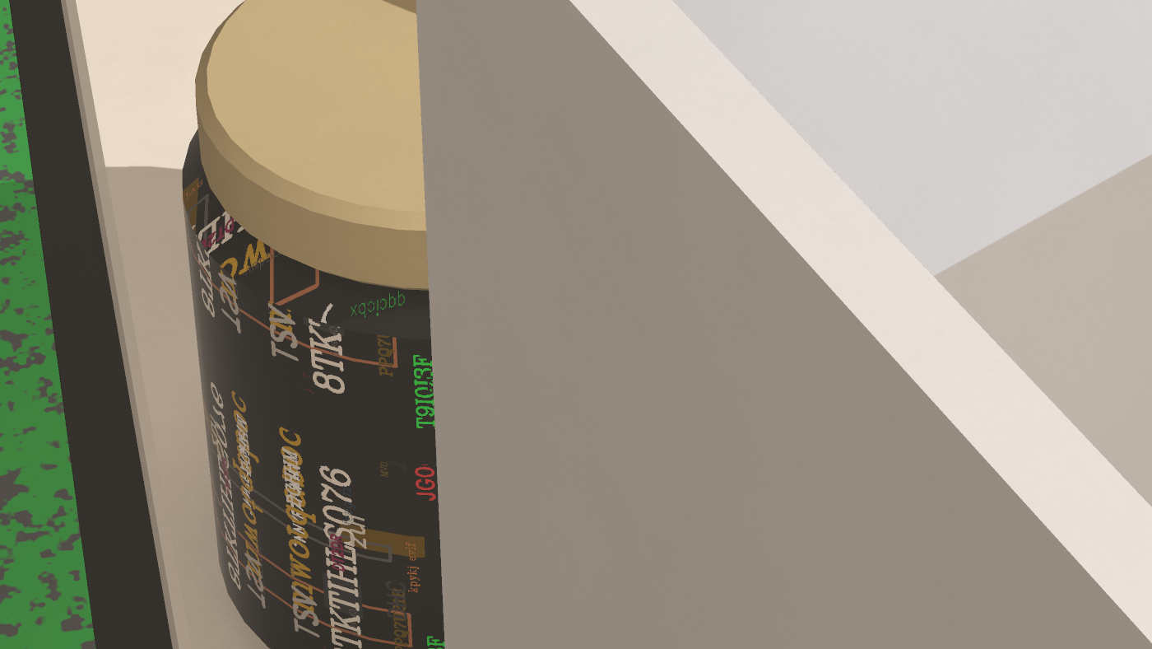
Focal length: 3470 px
Work out how far the point at (x=580, y=644) is from the camera's viewpoint. Report lengths in metres. Digits only.
0.411

Please estimate how far the point at (x=534, y=588) lies from the point at (x=921, y=255). Report lengths in metres. Digits only.
0.069

Give me the depth of the point at (x=921, y=255). Report lengths in metres. Digits only.
0.447

Report the point-to-point distance between the point at (x=917, y=195) and the point at (x=1019, y=491). Report lengths in metres. Digits only.
0.147

